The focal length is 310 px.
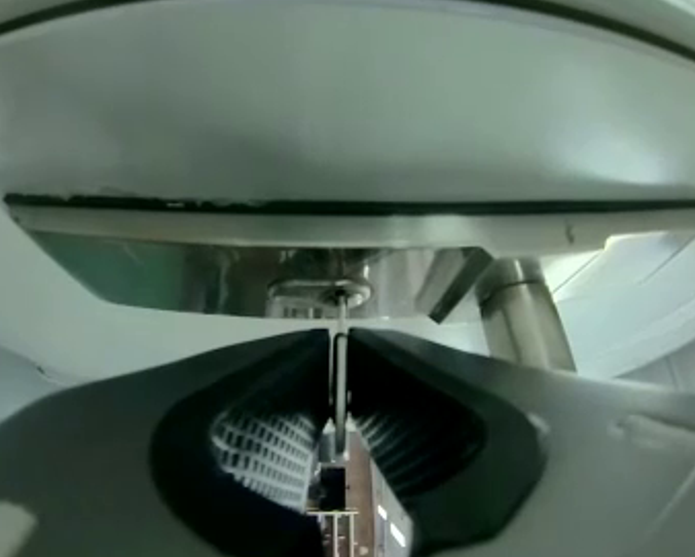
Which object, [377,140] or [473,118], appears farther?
[377,140]

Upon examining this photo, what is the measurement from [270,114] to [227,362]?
6.9 cm

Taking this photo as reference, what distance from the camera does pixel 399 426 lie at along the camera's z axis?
0.094 meters

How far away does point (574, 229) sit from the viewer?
88 mm

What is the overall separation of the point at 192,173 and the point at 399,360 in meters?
0.085

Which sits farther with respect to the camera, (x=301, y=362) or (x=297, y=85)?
(x=301, y=362)

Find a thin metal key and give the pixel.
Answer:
[336, 366]

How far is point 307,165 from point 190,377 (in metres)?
0.067

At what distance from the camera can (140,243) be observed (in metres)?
0.103

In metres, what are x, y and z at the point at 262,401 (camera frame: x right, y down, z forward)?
(-0.021, 0.032, 0.080)

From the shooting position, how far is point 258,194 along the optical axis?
0.314 ft

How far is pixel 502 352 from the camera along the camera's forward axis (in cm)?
12.4

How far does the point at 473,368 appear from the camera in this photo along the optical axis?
0.267 ft

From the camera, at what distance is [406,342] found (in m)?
0.101

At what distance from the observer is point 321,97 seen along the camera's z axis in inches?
2.69

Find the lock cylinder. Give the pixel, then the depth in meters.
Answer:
(319, 301), 0.129 meters

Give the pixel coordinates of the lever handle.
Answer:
(362, 218)

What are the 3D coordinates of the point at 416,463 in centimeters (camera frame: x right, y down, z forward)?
(1.9, 5.4, 8.8)

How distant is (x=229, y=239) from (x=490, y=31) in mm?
95
